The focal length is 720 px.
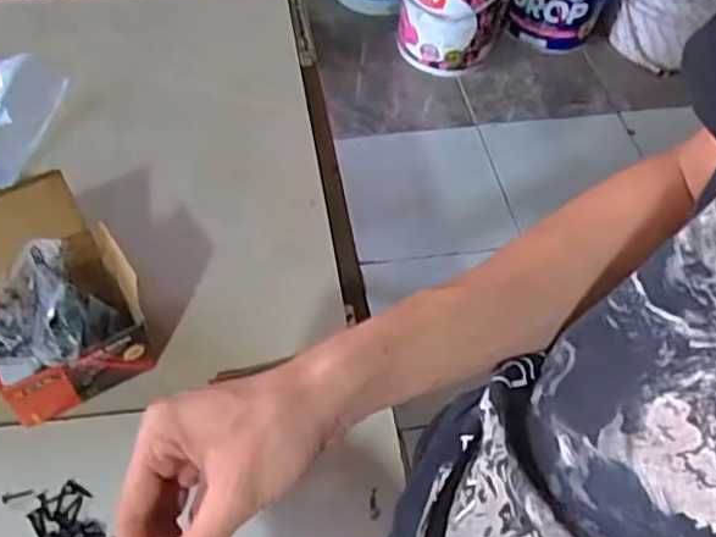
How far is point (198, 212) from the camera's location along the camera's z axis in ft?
2.466

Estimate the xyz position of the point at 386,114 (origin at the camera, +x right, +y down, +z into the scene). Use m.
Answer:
(0.077, -0.430, 2.017)

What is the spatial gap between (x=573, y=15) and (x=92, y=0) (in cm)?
149.7

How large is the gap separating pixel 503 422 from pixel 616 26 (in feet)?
6.743

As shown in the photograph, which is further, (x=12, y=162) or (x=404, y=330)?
(x=12, y=162)

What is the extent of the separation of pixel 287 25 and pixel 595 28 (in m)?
1.427

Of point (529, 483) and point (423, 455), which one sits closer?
point (529, 483)

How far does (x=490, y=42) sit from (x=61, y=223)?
164.6 centimetres

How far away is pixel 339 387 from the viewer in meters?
0.334

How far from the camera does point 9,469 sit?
57.9 centimetres

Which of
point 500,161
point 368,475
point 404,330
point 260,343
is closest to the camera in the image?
point 404,330

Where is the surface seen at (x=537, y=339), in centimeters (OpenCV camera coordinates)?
(9.0, 3.6, 36.8)

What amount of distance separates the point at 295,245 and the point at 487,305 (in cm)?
41.1

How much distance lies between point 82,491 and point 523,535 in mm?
422

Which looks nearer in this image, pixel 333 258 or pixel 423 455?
pixel 423 455

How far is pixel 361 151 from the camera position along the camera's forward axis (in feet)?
6.003

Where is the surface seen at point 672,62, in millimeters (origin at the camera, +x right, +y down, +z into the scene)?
(900, -589, 2124)

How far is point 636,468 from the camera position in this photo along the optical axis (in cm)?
24.5

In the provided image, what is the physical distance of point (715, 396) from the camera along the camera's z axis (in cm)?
23.7

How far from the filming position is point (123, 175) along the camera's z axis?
76.2cm

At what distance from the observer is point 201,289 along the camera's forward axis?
716 mm

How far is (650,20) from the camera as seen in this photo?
2.075 meters

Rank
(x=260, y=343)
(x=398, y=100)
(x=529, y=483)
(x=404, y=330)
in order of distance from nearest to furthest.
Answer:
1. (x=529, y=483)
2. (x=404, y=330)
3. (x=260, y=343)
4. (x=398, y=100)
